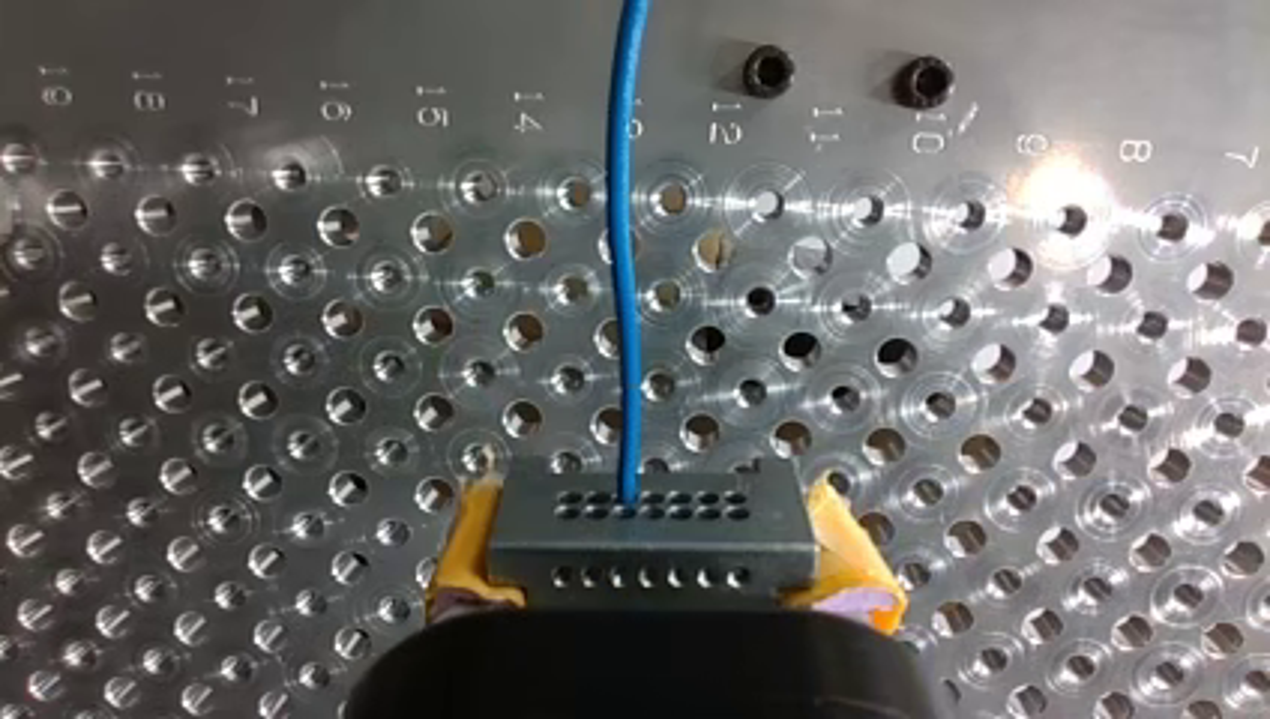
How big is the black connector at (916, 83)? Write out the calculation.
Real size ≈ 1.1 cm
Opposite edges: (894, 83), (953, 83)
Size in the image = 953 - 894 = 59 px
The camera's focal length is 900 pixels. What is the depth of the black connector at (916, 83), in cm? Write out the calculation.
Depth = focal length * real size / size in the image = 900 * 1.1 / 59 = 16.8 cm
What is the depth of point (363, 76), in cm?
18.4
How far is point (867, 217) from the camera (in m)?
0.18
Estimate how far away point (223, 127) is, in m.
0.19
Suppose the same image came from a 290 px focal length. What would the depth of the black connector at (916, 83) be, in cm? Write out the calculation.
Depth = focal length * real size / size in the image = 290 * 1.1 / 59 = 5.4 cm
